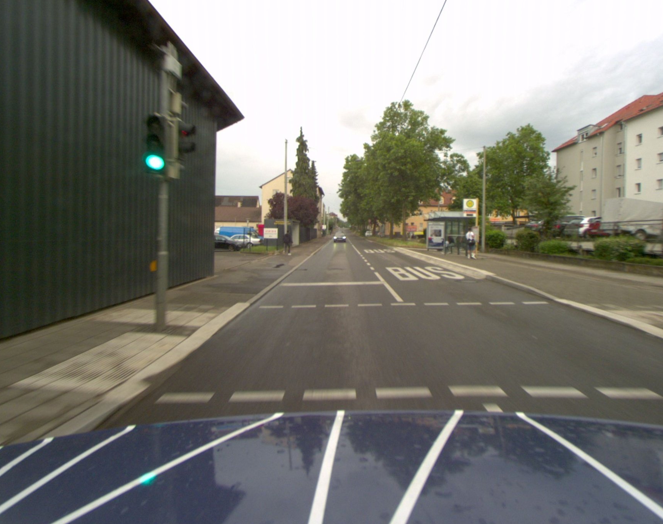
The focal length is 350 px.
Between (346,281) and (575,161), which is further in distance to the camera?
(575,161)

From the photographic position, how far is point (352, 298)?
904 cm

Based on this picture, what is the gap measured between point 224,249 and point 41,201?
86.4 feet

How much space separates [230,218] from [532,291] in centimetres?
6284

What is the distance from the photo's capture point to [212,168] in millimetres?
11413

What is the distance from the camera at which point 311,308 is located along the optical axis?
7968 mm

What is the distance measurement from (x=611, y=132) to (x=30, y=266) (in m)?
54.0

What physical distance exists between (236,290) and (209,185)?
3.71 m

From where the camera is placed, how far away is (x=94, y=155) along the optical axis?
19.7 feet

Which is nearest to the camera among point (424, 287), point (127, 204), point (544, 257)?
point (127, 204)

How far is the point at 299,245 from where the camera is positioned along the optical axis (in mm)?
34950

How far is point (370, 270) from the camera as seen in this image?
14930 mm

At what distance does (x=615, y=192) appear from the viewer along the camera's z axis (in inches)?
1600

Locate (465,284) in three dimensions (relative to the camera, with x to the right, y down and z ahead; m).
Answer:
(4.19, 0.67, 10.80)

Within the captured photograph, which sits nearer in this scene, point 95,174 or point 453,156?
point 95,174

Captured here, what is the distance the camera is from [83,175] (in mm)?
5847

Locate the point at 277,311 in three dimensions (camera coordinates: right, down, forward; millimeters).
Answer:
(-1153, 1051, 7753)

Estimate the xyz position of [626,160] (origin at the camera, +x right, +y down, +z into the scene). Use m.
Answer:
(34.62, -11.90, 39.06)

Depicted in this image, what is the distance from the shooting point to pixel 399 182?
1258 inches

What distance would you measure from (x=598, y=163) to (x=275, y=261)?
145ft

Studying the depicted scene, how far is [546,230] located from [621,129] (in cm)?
3169

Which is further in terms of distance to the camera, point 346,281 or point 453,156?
point 453,156

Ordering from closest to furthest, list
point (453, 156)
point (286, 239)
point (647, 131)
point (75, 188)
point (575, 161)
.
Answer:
point (75, 188), point (286, 239), point (453, 156), point (647, 131), point (575, 161)
